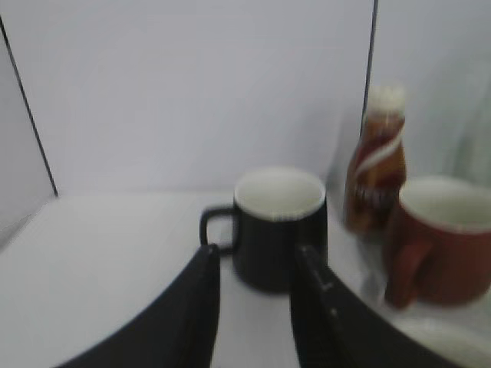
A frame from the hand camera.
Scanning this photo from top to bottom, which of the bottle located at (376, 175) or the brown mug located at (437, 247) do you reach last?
the brown mug
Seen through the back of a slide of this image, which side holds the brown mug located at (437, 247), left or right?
left
